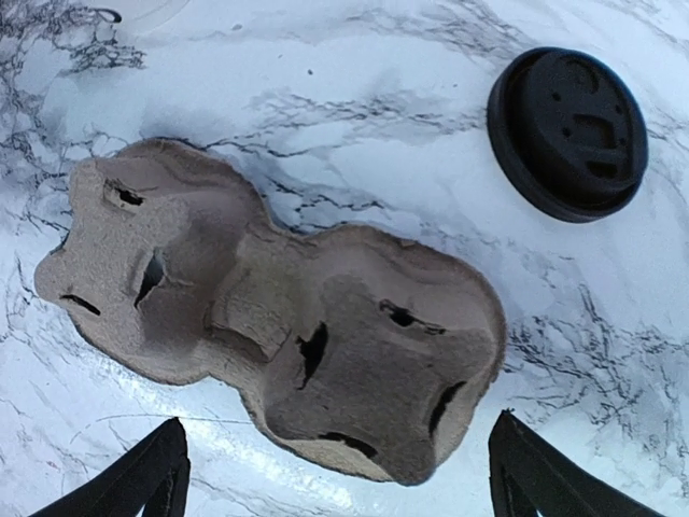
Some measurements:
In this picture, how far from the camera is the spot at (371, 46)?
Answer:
16.5 centimeters.
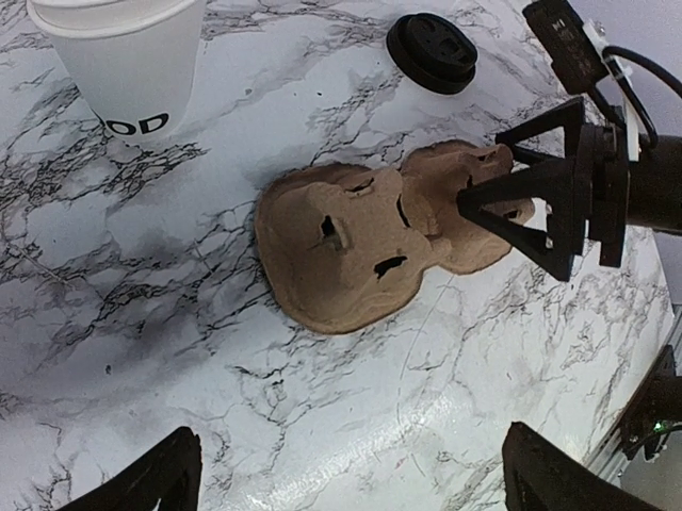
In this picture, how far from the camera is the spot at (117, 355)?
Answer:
16.8 centimeters.
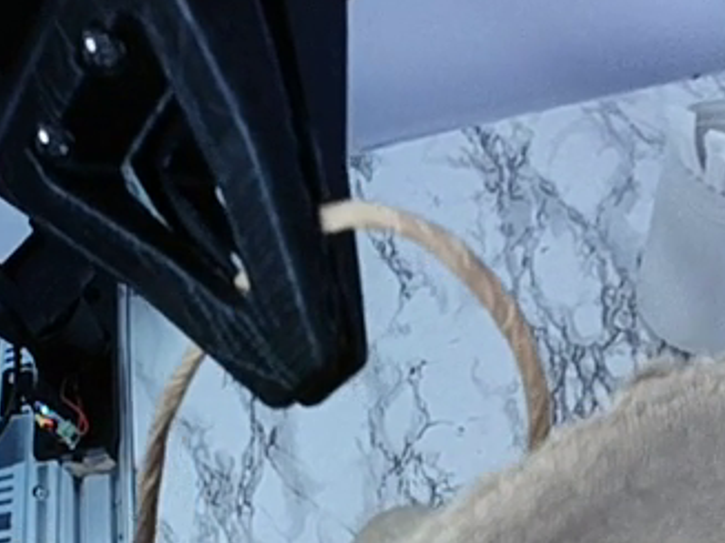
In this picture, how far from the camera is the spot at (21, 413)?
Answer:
57.0 centimeters.
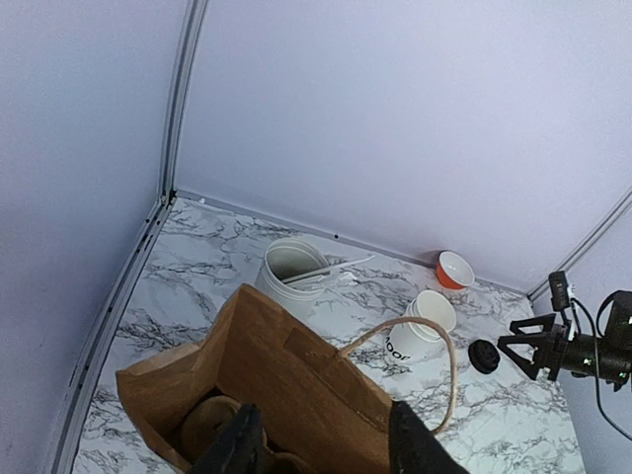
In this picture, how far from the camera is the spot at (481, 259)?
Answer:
90.9 centimeters.
